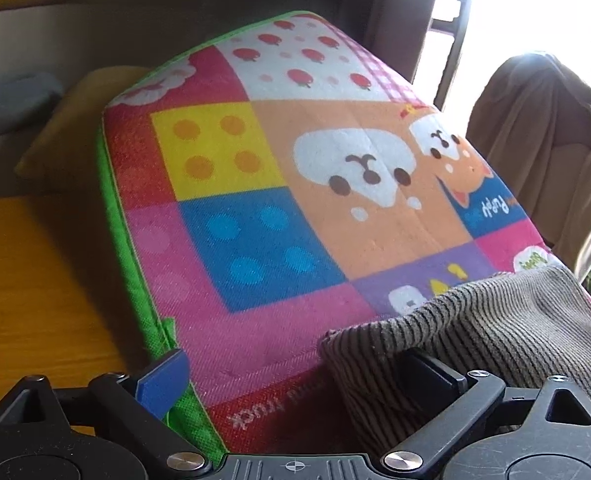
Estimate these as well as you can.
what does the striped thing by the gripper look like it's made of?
ribbed knit fabric
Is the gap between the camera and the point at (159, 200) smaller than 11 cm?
no
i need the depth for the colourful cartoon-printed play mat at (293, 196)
approx. 30.7 cm
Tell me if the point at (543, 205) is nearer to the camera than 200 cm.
yes
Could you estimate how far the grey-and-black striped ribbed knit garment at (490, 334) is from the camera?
approx. 13.6 cm
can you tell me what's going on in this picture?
a gripper is next to a striped knit cloth in front of a colourful patchwork-style mat with cartoon animal faces, with a bright window and some draped fabric behind.
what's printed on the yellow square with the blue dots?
the dots on the yellow square are actually orange, not blue.
